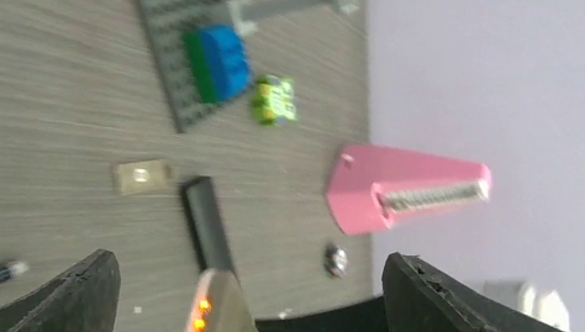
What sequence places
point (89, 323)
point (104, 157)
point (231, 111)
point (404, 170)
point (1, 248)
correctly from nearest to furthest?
1. point (89, 323)
2. point (1, 248)
3. point (104, 157)
4. point (231, 111)
5. point (404, 170)

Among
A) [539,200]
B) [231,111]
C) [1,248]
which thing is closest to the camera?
[1,248]

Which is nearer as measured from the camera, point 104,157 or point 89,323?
point 89,323

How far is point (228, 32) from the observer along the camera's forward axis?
0.475 meters

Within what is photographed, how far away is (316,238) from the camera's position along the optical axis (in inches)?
27.44

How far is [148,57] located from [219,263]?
0.196 metres

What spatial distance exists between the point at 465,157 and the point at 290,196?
0.346 metres

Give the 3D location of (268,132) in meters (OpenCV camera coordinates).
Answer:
(-0.028, -0.037, 0.606)

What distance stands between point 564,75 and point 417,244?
0.330 meters

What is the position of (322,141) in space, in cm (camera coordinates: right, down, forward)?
(4.0, -3.3, 72.9)

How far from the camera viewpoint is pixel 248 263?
0.556 metres

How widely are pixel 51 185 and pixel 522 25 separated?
28.71 inches

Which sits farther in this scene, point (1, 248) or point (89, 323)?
point (1, 248)

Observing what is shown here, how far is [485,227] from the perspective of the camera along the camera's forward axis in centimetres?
82.4

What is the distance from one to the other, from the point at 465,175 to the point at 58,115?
1.621 ft

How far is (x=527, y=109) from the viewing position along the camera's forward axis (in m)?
0.811

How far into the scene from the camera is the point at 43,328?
0.091m

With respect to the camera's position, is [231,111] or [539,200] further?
[539,200]

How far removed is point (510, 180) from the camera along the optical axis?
0.814 m

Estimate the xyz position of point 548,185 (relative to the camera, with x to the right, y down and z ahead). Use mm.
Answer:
(372, 29, 788)

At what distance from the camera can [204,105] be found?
0.493 meters

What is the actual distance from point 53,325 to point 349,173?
65.3 cm

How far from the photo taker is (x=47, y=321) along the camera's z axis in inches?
3.63
